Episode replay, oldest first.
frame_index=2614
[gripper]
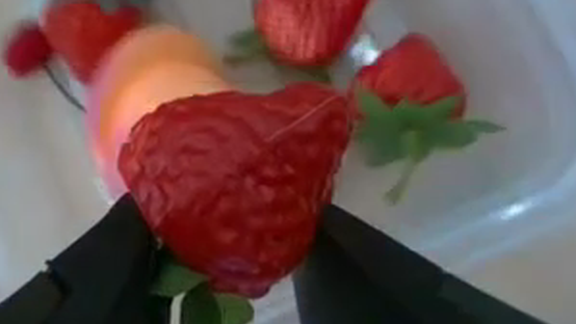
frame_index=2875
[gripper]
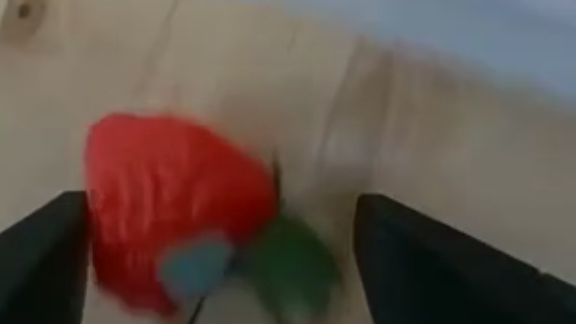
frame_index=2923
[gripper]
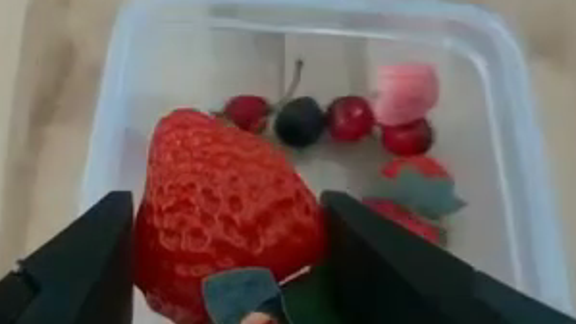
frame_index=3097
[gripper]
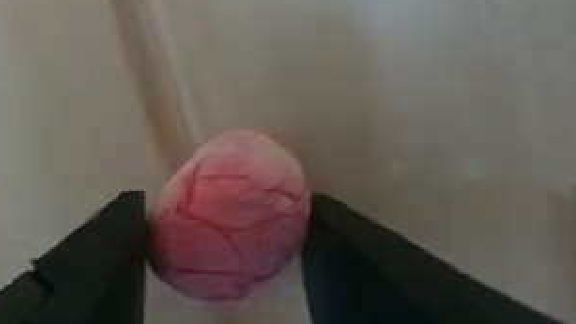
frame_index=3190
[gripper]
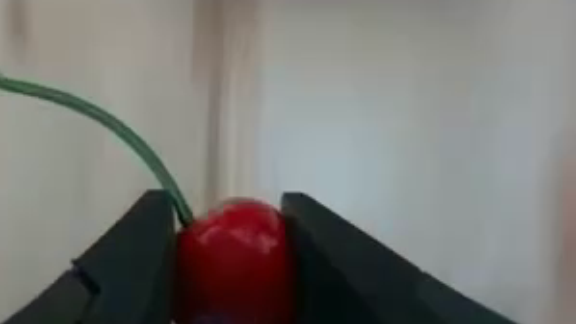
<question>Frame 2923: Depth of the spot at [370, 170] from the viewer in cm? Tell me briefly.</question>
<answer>30.2 centimetres or so.</answer>
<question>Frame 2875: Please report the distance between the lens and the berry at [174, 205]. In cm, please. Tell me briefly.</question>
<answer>Roughly 10.2 centimetres from the viewpoint.</answer>
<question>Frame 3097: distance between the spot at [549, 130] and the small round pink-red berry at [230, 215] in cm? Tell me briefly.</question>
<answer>5.8 centimetres</answer>
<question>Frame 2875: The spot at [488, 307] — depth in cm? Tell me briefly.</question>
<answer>About 7.6 centimetres from the camera.</answer>
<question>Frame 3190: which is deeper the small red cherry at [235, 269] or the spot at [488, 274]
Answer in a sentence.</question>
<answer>That's the spot at [488, 274].</answer>
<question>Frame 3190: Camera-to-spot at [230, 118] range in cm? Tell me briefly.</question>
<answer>Roughly 19.7 centimetres from the viewpoint.</answer>
